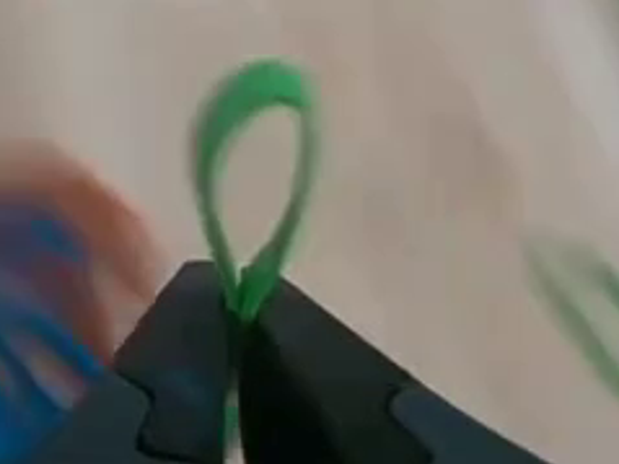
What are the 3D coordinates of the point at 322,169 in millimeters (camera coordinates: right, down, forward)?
(4, -23, 314)

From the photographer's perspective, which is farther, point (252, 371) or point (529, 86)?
point (529, 86)

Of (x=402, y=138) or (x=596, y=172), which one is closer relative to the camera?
(x=402, y=138)

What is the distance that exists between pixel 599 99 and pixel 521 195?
0.07 m

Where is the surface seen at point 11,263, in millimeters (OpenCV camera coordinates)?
(-80, 9, 218)

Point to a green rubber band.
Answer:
(249, 187)

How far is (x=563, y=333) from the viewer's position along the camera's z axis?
0.34 m

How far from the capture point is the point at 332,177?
0.32 m

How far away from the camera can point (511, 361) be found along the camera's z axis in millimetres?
325

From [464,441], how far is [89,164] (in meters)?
0.22

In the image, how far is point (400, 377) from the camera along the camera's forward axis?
0.260 feet

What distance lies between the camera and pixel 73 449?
6.1 cm

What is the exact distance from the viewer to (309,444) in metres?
0.07

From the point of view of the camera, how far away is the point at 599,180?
0.38 metres

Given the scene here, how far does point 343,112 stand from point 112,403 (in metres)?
0.27

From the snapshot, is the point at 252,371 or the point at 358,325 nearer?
the point at 252,371

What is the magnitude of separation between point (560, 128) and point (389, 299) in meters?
0.12

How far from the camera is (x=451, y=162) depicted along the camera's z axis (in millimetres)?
343
